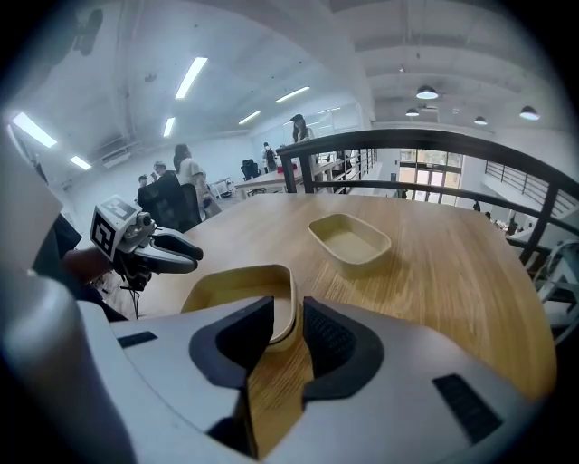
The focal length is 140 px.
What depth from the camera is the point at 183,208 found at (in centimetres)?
93.9

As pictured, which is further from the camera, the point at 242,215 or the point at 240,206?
the point at 240,206

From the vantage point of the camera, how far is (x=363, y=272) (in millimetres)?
206

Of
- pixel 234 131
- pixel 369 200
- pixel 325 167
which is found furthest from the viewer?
pixel 234 131

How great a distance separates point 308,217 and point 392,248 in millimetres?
278

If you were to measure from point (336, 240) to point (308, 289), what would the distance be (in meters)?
0.15

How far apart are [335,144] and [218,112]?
595.1 centimetres

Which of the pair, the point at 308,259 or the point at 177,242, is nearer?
the point at 177,242

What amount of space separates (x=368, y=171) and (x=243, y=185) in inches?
164.86

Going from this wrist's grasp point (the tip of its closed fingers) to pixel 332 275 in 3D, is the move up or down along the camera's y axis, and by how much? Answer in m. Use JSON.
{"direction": "down", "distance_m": 0.031}

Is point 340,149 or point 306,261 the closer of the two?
point 306,261

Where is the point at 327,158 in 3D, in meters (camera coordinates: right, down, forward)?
(1.154, -2.061, 3.578)

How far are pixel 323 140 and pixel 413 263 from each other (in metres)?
0.65

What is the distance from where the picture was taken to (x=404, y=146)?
0.41 m

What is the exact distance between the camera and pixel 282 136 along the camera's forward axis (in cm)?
515.8

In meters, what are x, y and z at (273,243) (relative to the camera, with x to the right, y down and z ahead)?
(-0.039, 0.037, 0.373)

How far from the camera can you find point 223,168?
526.5cm

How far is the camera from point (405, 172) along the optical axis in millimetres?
5395

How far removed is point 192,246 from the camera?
0.22 m

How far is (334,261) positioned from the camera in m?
0.23

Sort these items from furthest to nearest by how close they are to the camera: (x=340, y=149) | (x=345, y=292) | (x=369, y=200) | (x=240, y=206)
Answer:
(x=240, y=206) → (x=340, y=149) → (x=369, y=200) → (x=345, y=292)

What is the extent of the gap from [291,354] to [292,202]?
569mm

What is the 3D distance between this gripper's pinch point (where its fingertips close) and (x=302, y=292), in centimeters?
13.3

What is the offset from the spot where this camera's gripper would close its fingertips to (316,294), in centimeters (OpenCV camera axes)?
(5.5, 5.6, 10.8)

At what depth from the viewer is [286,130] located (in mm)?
4918

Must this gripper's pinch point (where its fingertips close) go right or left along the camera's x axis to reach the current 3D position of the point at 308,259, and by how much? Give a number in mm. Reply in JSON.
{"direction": "right", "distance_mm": 53}

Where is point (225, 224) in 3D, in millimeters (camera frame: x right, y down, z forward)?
(-278, -25, 581)
